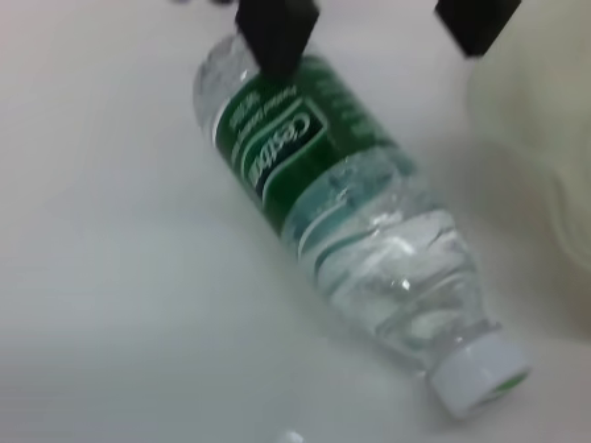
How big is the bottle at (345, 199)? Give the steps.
Real size ≈ 17.7 cm
Edge pixels: (229, 36), (490, 401)
Size in the image = √((490 - 229)² + (401 - 36)²) = 449 px
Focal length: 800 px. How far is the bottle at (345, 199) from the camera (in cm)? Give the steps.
Depth = focal length · real size / size in the image = 800 · 17.7 / 449 = 31.5 cm
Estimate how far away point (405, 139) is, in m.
0.369
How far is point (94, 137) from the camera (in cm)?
37.5
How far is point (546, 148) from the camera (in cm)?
36.2
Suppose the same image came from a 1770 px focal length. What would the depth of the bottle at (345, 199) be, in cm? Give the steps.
Depth = focal length · real size / size in the image = 1770 · 17.7 / 449 = 69.8 cm
